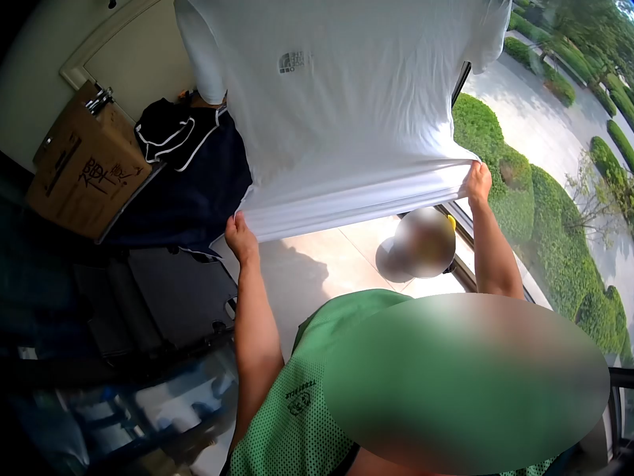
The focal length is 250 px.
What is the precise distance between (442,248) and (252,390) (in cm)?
113.7

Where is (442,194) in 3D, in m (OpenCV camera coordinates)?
(0.264, -0.091, 0.463)

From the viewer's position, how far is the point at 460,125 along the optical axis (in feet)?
10.618

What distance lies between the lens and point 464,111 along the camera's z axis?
10.563 feet

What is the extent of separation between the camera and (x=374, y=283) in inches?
51.07

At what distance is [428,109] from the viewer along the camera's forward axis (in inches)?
13.52

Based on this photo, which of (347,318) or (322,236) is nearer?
(347,318)

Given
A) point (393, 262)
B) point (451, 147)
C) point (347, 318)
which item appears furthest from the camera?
point (393, 262)

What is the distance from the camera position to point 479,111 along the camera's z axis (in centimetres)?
315.9

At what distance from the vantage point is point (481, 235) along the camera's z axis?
363 mm

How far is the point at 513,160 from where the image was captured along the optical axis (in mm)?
3691

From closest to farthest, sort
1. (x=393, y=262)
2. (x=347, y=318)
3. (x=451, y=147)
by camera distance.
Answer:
1. (x=347, y=318)
2. (x=451, y=147)
3. (x=393, y=262)

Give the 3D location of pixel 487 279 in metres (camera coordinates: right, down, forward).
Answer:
(0.268, 0.069, 0.314)

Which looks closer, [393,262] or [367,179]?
[367,179]

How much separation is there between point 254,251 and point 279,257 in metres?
0.921

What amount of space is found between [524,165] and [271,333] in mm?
5467

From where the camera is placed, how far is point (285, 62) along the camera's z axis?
240 millimetres

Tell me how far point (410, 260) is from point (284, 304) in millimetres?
733

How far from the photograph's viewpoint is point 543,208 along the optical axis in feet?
12.007

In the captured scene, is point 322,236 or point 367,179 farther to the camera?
point 322,236

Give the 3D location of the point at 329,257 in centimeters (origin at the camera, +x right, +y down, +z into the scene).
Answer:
(6.9, 10.5, 134.5)

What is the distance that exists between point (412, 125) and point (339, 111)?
14.2 cm

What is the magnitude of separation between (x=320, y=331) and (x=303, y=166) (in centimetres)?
28.0
